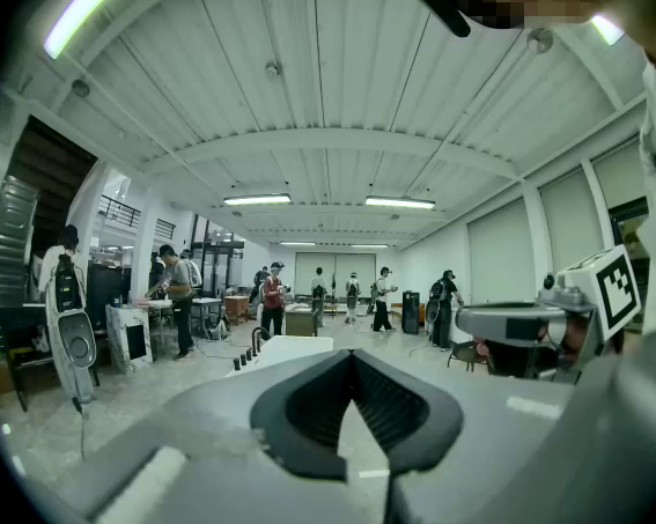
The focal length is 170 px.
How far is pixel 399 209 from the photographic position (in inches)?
128.37

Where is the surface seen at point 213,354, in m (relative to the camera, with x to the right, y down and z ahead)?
(-1.881, 1.490, 2.412)

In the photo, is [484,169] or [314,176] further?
[314,176]

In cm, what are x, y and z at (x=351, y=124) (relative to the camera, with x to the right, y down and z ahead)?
(21.4, -143.3, 152.2)

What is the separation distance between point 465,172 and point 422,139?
3.325 ft

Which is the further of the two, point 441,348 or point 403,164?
point 441,348

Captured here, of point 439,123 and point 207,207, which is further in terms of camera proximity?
point 207,207

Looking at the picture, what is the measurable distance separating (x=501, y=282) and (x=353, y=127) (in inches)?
124.17

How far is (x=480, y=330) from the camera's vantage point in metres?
0.133

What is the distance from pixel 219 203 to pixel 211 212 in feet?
1.444

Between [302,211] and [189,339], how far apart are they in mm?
3163

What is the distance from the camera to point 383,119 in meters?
1.406

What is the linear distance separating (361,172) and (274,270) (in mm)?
2314

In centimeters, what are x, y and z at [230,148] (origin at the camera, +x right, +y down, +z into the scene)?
(-112.8, -128.0, 167.1)

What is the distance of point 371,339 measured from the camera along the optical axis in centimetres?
344.3

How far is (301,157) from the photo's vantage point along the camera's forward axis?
6.890 ft

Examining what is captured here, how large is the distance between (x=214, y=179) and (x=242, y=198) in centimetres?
61.2

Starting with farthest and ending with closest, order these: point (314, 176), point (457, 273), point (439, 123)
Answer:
point (457, 273), point (314, 176), point (439, 123)

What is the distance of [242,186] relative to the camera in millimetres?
2789

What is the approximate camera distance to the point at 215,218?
3825 millimetres

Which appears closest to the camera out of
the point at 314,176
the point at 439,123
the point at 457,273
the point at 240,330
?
the point at 439,123

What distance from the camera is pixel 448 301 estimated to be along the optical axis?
2616mm

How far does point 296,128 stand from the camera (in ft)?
5.268
